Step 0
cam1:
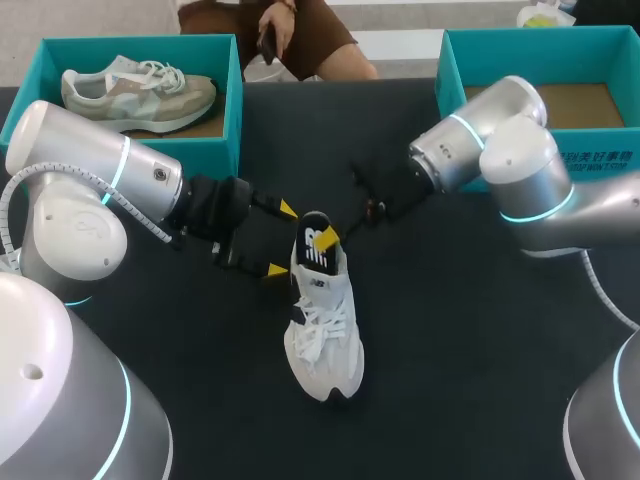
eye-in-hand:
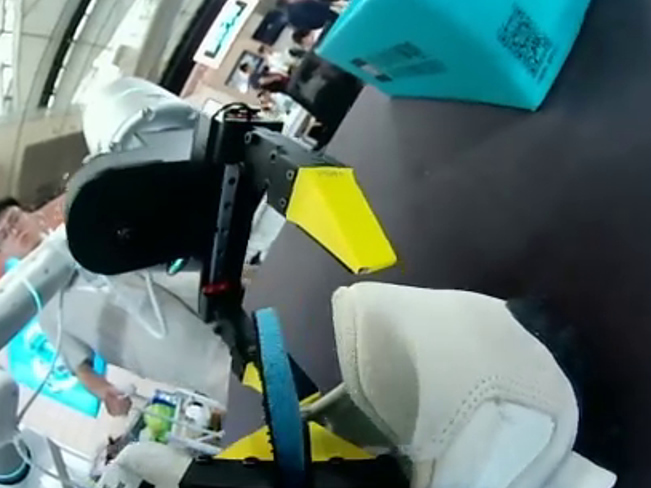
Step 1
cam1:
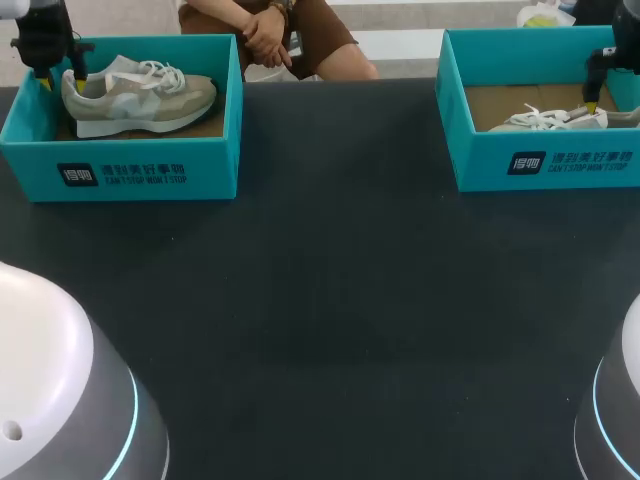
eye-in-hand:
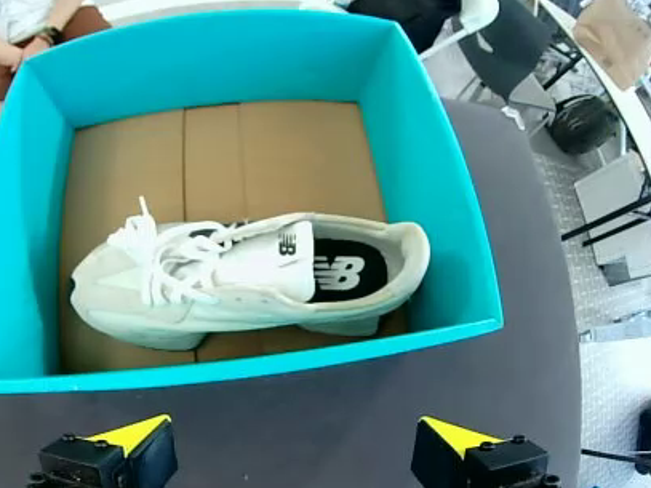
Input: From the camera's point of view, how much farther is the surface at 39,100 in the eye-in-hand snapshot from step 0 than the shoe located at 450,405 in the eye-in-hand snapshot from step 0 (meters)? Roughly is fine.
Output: 3.57 metres
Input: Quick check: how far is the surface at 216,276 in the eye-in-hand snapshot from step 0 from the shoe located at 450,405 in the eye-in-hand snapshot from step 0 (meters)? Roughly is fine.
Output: 0.16 metres
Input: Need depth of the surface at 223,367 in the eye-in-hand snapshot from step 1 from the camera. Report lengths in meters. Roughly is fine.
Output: 0.16 metres
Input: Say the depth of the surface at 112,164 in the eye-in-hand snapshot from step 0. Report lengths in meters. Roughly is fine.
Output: 0.14 metres
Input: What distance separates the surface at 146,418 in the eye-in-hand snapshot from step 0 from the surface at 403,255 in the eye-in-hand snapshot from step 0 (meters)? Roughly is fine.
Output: 2.07 metres
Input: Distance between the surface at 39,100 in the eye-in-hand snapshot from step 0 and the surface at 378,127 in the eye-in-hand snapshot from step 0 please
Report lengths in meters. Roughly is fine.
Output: 6.06 metres
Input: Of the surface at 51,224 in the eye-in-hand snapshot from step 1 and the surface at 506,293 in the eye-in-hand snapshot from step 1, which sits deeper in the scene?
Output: the surface at 506,293 in the eye-in-hand snapshot from step 1
